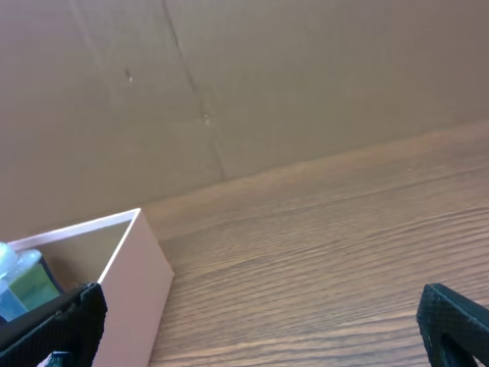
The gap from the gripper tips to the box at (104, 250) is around 368 millimetres.
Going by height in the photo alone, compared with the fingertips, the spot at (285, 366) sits lower.
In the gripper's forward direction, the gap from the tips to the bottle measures 185 millimetres.
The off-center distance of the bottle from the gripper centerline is 247 millimetres left.
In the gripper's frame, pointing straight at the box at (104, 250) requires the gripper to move down.
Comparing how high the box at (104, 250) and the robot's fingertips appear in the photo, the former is higher.
